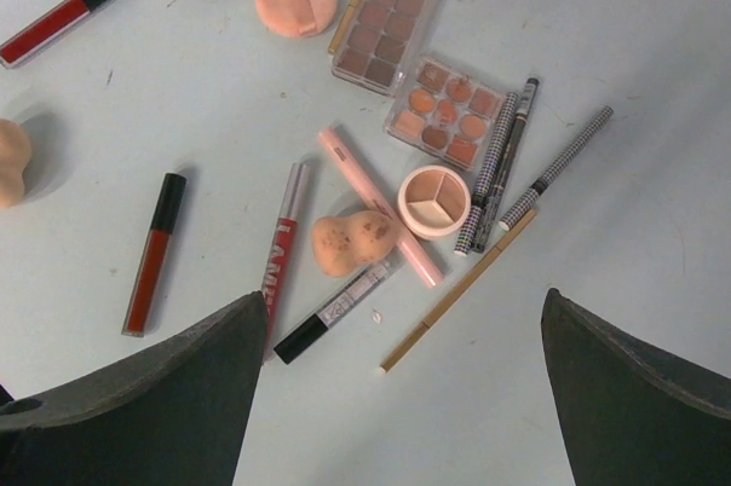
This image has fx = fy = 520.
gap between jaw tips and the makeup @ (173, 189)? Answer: 9.4 in.
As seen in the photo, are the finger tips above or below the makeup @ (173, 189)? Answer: Below.
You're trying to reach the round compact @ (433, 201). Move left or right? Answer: Right.
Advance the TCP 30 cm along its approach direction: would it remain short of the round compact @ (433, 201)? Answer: No.
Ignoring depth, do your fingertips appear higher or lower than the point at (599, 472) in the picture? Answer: Higher.
